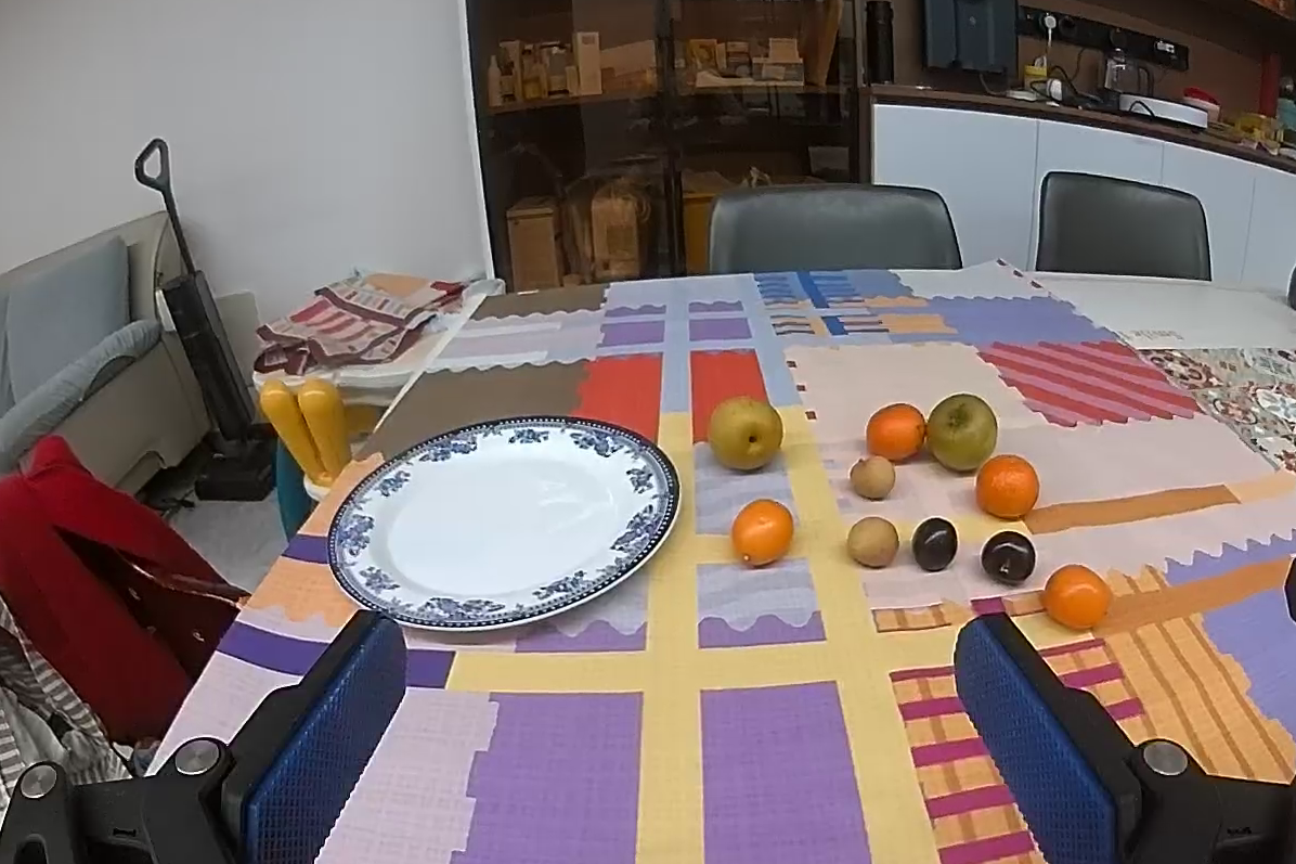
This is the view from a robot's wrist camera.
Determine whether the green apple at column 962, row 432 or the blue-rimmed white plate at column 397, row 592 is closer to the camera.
the blue-rimmed white plate
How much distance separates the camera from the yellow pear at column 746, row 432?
41.9 centimetres
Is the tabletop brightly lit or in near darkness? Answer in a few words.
Brightly lit
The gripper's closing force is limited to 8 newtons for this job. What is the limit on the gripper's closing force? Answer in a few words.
8 newtons
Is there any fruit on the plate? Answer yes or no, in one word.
No
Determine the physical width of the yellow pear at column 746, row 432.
4.9 centimetres
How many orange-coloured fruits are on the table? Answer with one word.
Four
